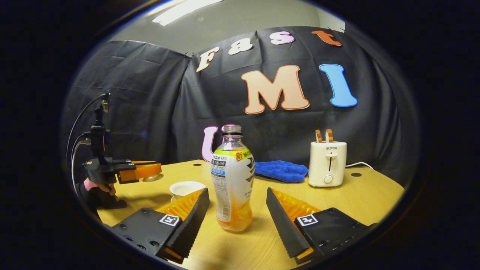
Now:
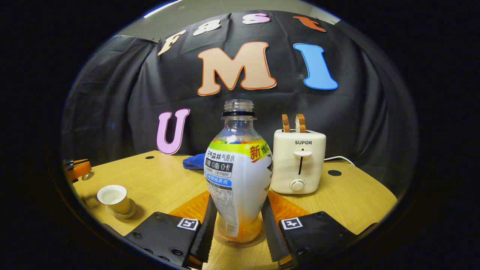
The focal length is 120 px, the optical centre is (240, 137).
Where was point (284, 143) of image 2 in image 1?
[318, 149]
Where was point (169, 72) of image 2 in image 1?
[212, 90]
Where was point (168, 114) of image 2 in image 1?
[214, 128]
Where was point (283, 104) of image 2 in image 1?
[315, 121]
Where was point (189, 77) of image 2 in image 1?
[234, 96]
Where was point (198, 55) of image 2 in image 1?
[242, 77]
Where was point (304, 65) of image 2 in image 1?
[329, 85]
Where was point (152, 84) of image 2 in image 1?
[195, 99]
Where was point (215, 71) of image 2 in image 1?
[259, 93]
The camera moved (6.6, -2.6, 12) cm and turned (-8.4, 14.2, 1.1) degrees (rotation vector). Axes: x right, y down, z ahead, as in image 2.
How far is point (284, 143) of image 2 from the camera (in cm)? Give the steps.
Same point in image 1: (318, 149)
Lens distortion: too large to triangulate
Depth by eye ≈ 24.6 cm
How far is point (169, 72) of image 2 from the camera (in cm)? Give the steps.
Same point in image 1: (212, 90)
Lens distortion: too large to triangulate
Depth by eye ≈ 61.4 cm
